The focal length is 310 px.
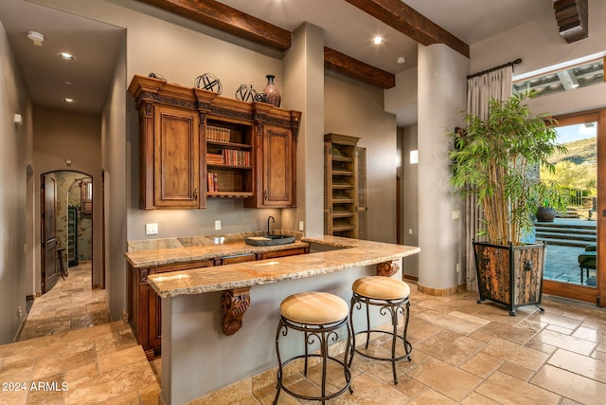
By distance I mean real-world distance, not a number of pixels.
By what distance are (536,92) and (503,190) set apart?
1300mm

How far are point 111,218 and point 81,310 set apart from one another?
1.94m

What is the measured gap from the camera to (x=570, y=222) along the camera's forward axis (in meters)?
4.16

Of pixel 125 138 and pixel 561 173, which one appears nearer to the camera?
pixel 125 138

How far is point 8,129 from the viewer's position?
3447mm

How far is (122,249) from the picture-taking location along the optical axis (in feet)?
11.5

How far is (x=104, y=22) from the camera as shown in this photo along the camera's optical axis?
3.17 m

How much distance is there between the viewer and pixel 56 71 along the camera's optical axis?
4348mm

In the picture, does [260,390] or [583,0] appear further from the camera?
[583,0]

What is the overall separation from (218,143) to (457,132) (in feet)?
11.2

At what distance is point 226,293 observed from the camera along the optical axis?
194 cm

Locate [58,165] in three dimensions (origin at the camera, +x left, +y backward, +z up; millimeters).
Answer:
(4682, -5855, 706)

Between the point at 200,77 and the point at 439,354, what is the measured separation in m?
3.93

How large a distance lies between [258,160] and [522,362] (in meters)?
3.29

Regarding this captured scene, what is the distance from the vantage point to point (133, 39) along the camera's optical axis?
130 inches

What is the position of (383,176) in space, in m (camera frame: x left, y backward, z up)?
(-1.56, -5.96, 0.50)

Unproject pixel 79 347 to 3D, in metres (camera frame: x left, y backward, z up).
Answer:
(2.07, -2.84, -1.34)

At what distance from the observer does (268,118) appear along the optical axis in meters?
3.91

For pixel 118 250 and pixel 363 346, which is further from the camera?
pixel 118 250

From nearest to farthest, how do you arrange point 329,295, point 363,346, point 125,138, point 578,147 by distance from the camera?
point 329,295
point 363,346
point 125,138
point 578,147

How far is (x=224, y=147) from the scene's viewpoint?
3.85m

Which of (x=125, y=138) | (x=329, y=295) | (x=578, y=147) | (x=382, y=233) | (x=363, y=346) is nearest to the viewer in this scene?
(x=329, y=295)

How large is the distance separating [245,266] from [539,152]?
12.7ft
